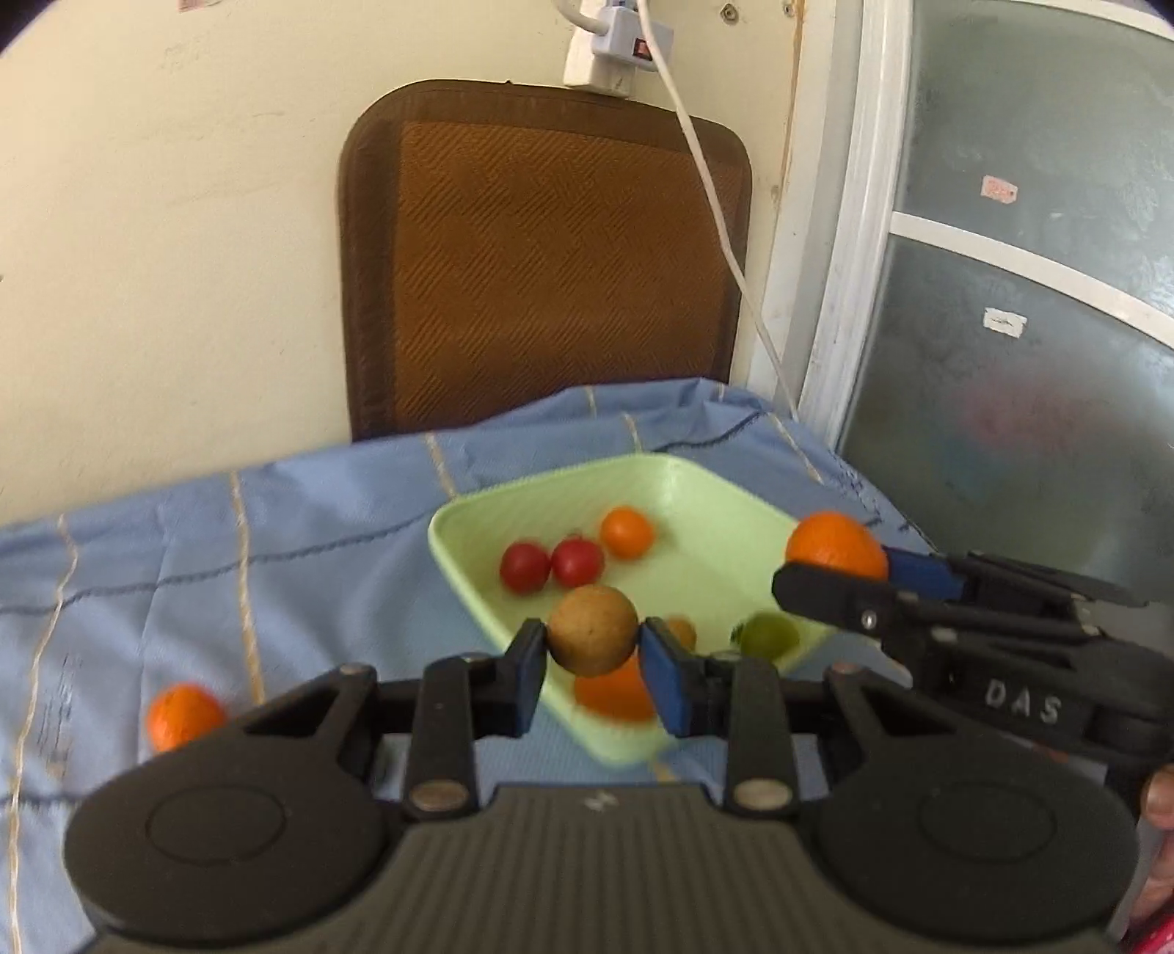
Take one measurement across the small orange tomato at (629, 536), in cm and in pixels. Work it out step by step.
Physical span ~ 3.4 cm
Edges: (606, 513), (646, 553)
Span in the image = sqrt((646 - 606)**2 + (553 - 513)**2) = 57 px
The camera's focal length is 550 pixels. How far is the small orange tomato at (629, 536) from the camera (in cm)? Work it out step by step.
Depth = focal length * physical span / span in the image = 550 * 3.4 / 57 = 32.8 cm
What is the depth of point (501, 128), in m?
0.31
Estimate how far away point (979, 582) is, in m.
0.17
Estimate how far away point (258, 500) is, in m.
0.35
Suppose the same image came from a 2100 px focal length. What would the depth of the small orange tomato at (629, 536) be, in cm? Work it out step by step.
Depth = focal length * physical span / span in the image = 2100 * 3.4 / 57 = 125.3 cm
